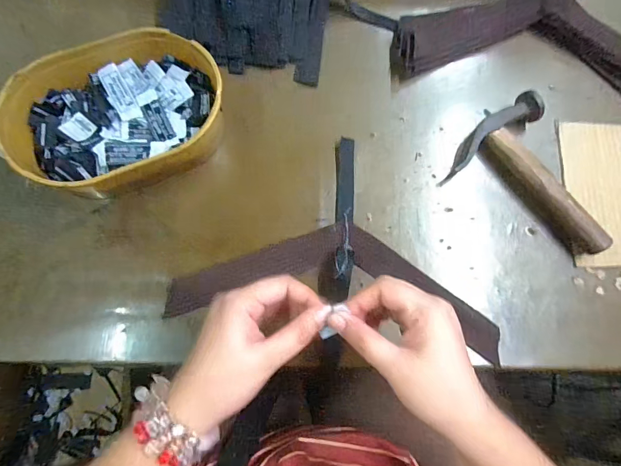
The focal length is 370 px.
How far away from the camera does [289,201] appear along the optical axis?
14.60 inches

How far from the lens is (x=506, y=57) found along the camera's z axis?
40.8 centimetres

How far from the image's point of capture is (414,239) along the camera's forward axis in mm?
366

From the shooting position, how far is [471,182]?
37.9cm

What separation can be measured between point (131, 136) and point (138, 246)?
4.03 inches

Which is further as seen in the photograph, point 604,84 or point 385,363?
point 604,84

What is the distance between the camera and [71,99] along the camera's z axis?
1.143 feet

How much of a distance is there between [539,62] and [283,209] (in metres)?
0.334

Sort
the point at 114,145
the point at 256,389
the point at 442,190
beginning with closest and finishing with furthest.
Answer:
the point at 256,389 < the point at 114,145 < the point at 442,190

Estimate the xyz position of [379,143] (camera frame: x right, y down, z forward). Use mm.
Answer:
(73, -96, 391)

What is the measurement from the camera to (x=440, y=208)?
375 mm

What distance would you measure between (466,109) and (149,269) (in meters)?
0.371

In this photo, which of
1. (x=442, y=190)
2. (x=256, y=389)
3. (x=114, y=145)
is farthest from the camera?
(x=442, y=190)

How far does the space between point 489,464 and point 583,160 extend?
13.30 inches

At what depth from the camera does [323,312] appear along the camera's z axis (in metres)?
0.258

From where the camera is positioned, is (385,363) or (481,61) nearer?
(385,363)

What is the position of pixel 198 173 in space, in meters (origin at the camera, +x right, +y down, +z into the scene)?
(-0.115, -0.061, 0.375)

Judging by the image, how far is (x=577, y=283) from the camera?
1.194 ft

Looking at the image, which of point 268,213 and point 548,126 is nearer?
point 268,213

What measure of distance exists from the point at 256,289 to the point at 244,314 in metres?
0.019

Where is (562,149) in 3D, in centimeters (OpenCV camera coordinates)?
(27.4, -9.1, 39.8)

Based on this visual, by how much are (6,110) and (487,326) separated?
0.473 meters

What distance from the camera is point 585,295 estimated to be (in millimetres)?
361
